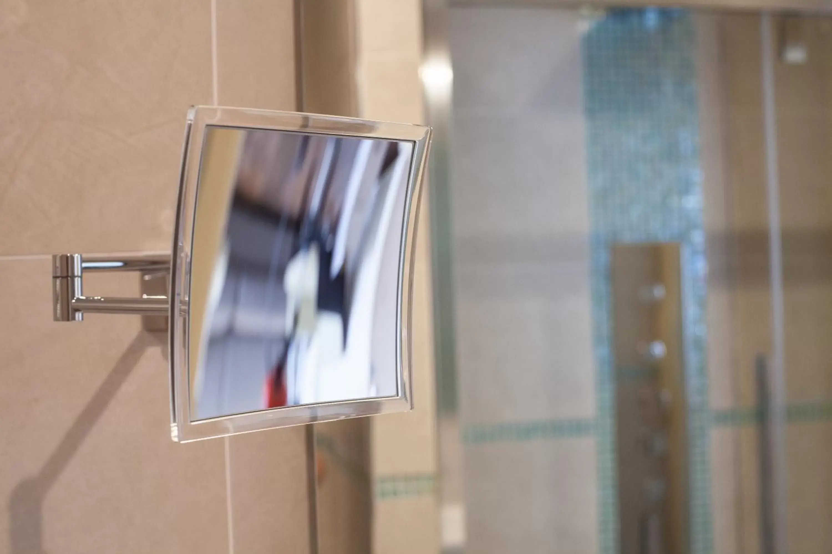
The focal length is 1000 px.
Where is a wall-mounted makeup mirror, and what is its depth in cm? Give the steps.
Pixel: (279, 269)
Endpoints: (193, 438), (359, 120)
Apparent size = √((359 − 193)² + (438 − 120)²) = 359 px
Physical size ≈ 21.7 cm
Depth = focal length × physical size ÷ apparent size = 1000 × 21.7 ÷ 359 = 60.4 cm
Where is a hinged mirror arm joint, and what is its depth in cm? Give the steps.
Pixel: (81, 303)
Endpoints: (52, 288), (169, 275)
Apparent size = √((169 − 52)² + (288 − 275)²) = 118 px
Physical size ≈ 7.7 cm
Depth = focal length × physical size ÷ apparent size = 1000 × 7.7 ÷ 118 = 65.3 cm
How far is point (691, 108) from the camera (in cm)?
93.7
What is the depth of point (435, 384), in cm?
81.6
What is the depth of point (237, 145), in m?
0.572
